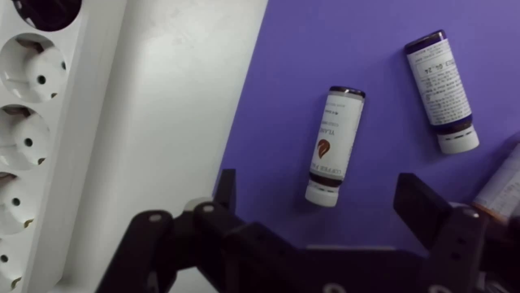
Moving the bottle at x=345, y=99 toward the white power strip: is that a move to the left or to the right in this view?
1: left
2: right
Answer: 1
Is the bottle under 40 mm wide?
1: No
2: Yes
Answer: 2
